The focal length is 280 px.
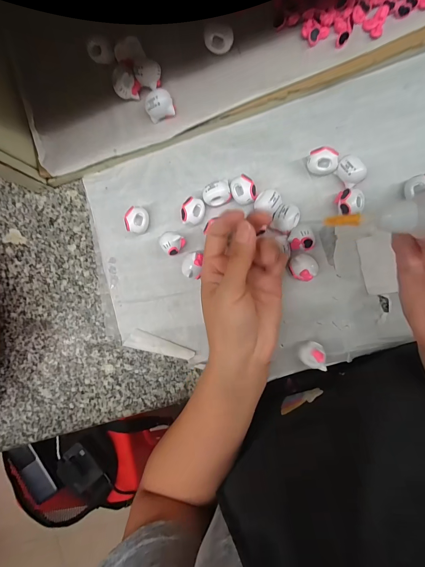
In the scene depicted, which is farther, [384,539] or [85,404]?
[85,404]

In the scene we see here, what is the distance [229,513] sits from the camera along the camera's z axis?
20.4cm

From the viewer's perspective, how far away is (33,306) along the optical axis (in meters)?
0.29

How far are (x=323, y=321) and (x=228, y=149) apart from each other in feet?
0.60

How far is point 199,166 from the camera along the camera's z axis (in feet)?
0.88

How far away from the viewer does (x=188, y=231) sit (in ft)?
0.89

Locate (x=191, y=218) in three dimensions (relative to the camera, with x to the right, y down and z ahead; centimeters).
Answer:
(-1.9, -5.9, 25.1)

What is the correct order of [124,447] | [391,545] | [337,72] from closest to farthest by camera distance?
[391,545] → [337,72] → [124,447]

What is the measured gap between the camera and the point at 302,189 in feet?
0.84

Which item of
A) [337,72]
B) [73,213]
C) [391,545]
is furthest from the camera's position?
[73,213]

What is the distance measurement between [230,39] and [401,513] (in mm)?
362

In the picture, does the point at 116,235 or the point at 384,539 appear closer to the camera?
the point at 384,539

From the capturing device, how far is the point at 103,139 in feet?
0.85

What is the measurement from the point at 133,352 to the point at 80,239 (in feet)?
0.42

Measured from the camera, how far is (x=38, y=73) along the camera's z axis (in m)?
0.27

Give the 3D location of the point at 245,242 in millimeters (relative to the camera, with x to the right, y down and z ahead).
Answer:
(24, -30, 198)

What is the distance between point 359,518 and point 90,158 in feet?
1.11

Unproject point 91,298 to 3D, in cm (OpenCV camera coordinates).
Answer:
(-12.5, 1.6, 28.7)

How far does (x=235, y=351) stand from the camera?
0.20 meters

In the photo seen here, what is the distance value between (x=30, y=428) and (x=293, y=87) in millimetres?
431

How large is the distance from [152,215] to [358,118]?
0.21 metres

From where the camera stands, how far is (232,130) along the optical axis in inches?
10.18

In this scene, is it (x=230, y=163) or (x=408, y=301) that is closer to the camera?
(x=408, y=301)
